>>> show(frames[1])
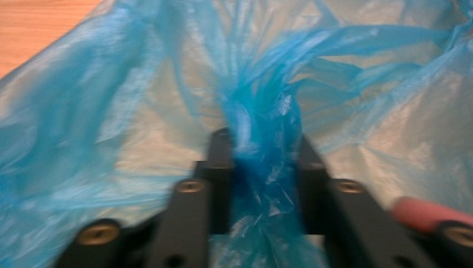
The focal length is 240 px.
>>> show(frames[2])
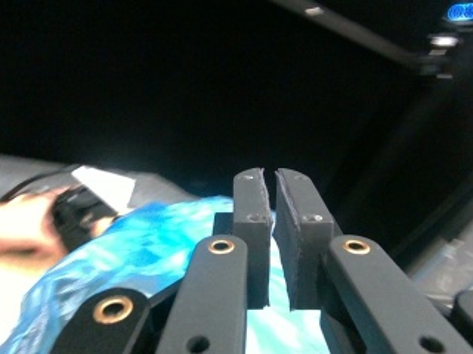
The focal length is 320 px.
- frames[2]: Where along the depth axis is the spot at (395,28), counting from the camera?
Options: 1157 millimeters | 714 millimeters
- 1157 millimeters
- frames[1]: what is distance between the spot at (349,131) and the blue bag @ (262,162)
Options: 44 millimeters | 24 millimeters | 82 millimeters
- 82 millimeters
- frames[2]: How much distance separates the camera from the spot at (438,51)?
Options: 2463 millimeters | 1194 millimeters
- 1194 millimeters
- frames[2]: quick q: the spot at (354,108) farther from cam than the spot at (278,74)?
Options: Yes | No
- Yes
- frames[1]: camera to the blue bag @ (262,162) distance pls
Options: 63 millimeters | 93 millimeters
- 93 millimeters
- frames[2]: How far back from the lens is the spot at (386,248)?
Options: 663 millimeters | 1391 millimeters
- 1391 millimeters
